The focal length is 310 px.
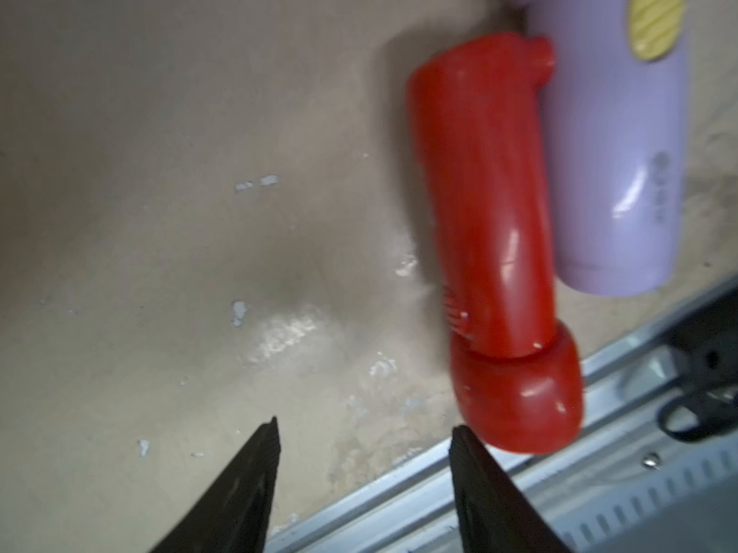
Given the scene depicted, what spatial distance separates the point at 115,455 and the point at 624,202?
217 millimetres

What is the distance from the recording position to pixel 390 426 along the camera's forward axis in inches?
5.88

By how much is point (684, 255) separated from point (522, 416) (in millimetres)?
104

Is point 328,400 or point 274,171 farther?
point 328,400

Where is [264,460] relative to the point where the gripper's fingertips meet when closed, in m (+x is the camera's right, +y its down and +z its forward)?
(-0.028, -0.002, -0.012)

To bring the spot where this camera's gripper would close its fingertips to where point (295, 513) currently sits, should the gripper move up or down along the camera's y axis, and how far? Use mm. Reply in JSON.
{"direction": "down", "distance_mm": 65}

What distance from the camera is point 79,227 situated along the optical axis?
10.8 cm

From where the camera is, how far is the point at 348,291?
0.411 feet

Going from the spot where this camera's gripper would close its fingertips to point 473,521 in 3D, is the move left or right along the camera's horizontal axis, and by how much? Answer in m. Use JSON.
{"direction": "right", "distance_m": 0.027}

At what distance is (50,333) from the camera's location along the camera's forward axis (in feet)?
0.389

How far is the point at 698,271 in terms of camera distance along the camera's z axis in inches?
5.47

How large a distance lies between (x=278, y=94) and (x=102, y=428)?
0.149 meters

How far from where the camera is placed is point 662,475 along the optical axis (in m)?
0.180

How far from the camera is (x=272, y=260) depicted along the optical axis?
0.388ft

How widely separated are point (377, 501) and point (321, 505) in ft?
0.094

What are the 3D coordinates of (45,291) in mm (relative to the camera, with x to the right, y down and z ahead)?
(-119, 5, 114)

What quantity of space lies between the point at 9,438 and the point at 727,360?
1.026ft

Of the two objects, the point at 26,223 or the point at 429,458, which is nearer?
the point at 26,223

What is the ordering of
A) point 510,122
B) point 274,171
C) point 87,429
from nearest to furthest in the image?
point 510,122
point 274,171
point 87,429

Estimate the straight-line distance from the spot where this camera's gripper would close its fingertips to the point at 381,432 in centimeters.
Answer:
5.8

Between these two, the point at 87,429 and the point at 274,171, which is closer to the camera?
the point at 274,171

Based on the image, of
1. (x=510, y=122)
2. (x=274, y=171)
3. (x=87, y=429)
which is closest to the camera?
(x=510, y=122)

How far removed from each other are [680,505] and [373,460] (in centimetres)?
19.1

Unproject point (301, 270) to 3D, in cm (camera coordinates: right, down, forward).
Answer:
(-2.6, -0.2, 12.1)

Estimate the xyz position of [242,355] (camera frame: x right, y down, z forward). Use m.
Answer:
(-0.053, 0.031, 0.130)

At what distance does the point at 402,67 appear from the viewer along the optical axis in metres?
0.102

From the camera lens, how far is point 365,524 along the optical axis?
0.554 ft
